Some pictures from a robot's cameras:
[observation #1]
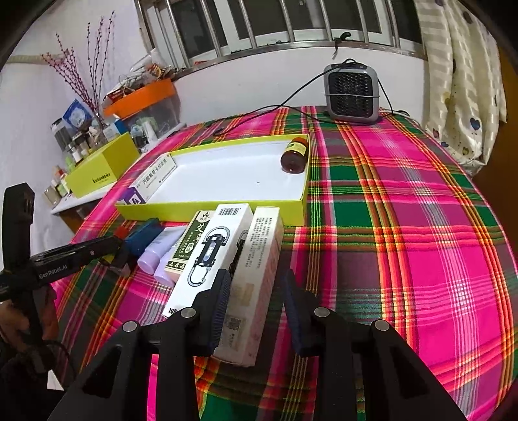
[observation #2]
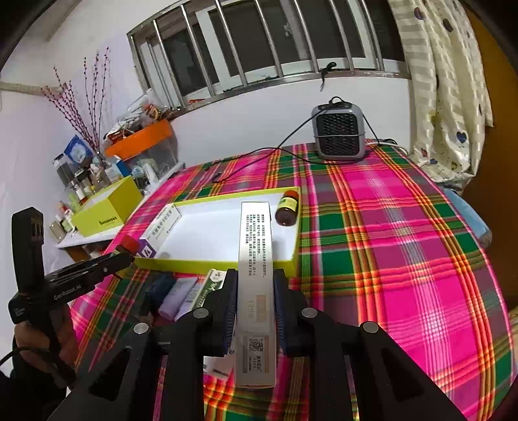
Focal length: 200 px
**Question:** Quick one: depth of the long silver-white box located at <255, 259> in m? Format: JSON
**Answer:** {"result_m": 0.126}

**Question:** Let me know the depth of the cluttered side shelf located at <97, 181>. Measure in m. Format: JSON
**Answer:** {"result_m": 0.783}

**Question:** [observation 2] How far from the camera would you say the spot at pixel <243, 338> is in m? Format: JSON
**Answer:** {"result_m": 0.094}

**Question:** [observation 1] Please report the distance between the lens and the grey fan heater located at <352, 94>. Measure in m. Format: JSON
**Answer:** {"result_m": 0.316}

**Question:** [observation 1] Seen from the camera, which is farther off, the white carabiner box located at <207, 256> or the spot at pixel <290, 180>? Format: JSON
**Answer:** {"result": "spot at pixel <290, 180>"}

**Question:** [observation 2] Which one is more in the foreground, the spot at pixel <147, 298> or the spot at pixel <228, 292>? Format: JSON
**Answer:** {"result": "spot at pixel <228, 292>"}

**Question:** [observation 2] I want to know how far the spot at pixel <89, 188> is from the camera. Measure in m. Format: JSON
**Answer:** {"result_m": 0.758}

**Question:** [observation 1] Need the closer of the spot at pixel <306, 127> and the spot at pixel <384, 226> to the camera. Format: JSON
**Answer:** {"result": "spot at pixel <384, 226>"}

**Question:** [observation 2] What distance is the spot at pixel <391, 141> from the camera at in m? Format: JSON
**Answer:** {"result_m": 0.461}

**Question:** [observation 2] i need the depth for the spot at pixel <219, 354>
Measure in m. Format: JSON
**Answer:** {"result_m": 0.066}

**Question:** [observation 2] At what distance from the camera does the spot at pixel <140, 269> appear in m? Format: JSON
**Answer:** {"result_m": 0.316}

